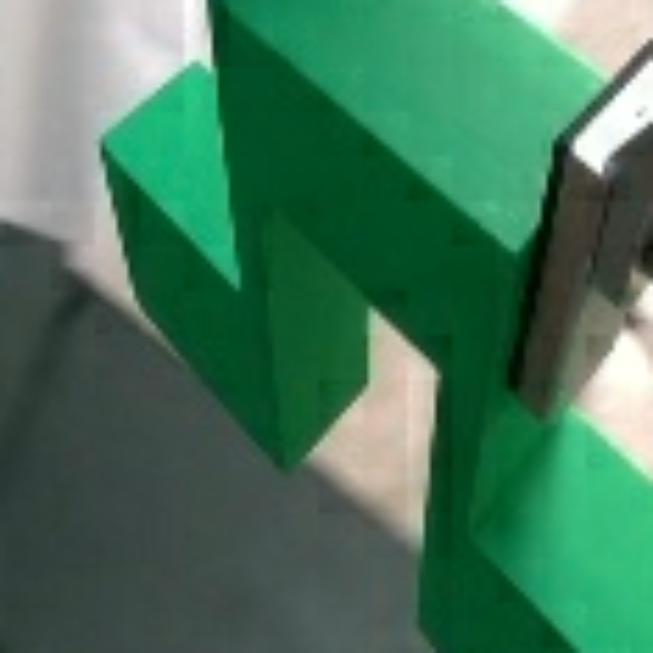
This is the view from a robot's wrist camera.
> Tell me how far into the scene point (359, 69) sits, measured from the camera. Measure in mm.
124 mm
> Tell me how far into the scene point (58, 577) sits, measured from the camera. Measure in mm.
540 mm
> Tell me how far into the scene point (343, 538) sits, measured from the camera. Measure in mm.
542 mm
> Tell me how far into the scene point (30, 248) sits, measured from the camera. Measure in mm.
656 mm
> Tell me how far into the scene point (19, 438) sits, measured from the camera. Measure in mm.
602 mm
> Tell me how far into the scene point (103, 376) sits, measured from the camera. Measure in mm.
630 mm
